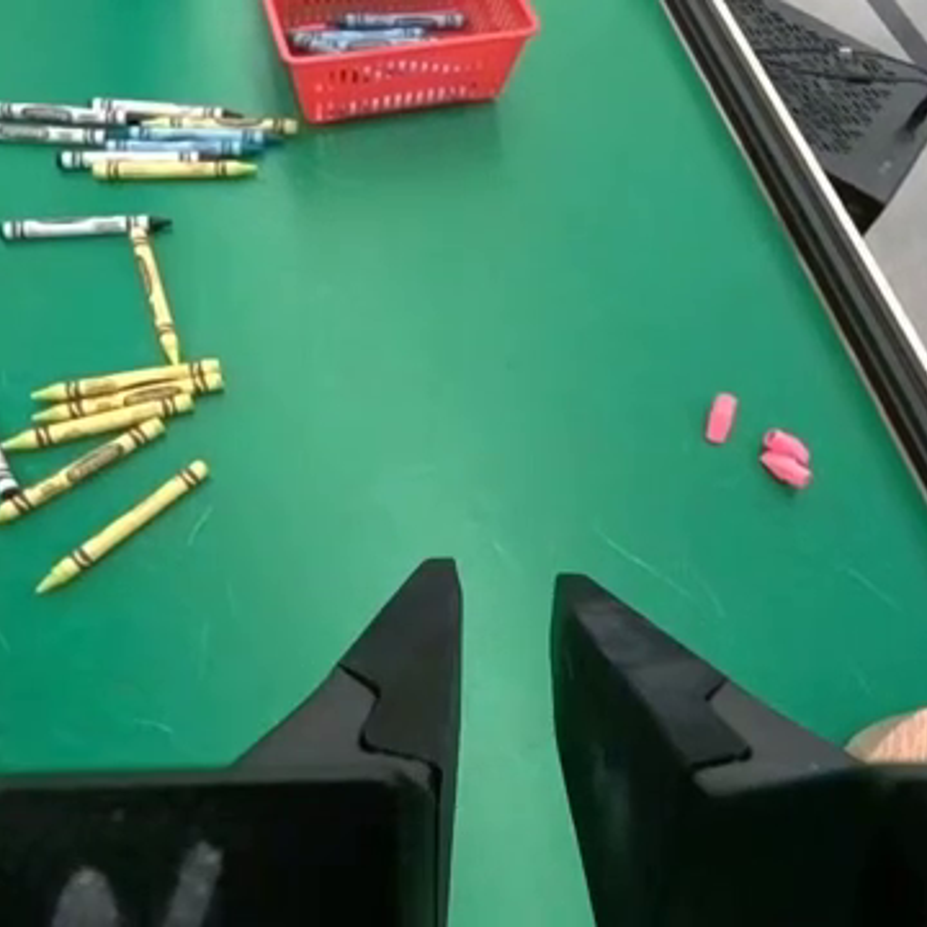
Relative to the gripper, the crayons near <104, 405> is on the left.
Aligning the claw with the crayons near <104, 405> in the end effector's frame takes 176 mm to the left and 68 mm down.
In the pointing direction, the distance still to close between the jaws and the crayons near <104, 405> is 297 mm.
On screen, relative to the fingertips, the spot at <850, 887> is lower.
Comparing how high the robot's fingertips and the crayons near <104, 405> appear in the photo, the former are lower.
